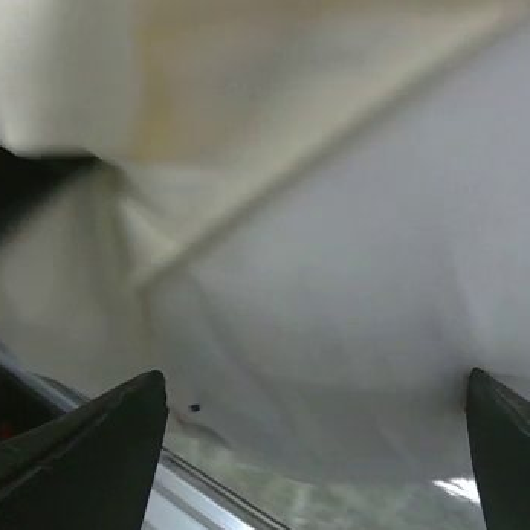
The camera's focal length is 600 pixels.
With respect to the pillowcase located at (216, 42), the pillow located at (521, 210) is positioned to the right in the frame.
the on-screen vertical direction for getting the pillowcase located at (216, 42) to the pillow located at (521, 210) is down
